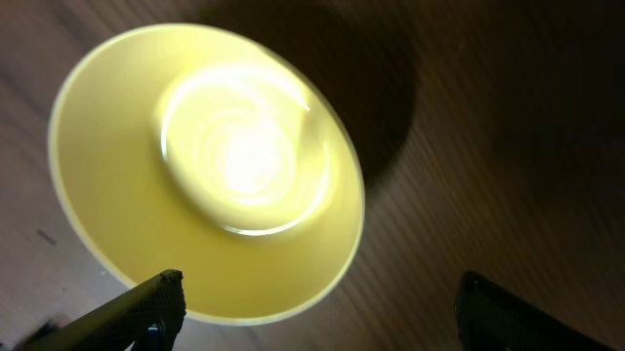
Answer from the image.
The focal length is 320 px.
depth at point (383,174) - 0.148 m.
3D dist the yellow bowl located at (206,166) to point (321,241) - 0.068 m.
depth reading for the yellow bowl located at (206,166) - 0.157 m.
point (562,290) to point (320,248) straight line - 0.126 m.
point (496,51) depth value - 0.122 m.
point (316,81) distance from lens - 0.135 m.
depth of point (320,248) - 0.144 m.
